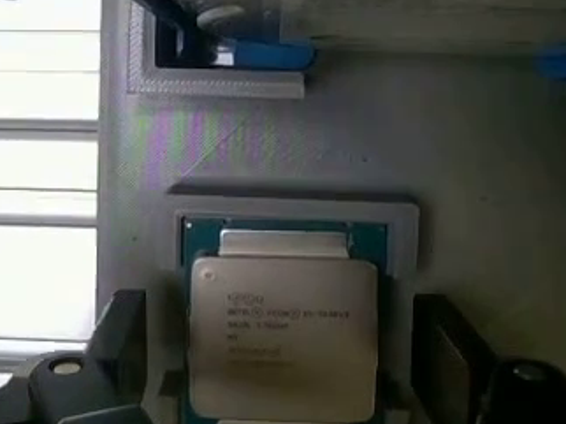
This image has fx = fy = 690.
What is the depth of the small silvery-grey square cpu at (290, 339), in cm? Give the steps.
Physical size ≈ 4.1 cm
Opposite edges: (190, 339), (377, 339)
Size in pixels = 377 - 190 = 187 px
Distance from the camera = focal length · physical size / size in pixels = 690 · 4.1 / 187 = 15.1 cm
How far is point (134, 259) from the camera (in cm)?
16.8
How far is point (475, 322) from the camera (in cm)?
16.4
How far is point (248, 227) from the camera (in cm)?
15.7
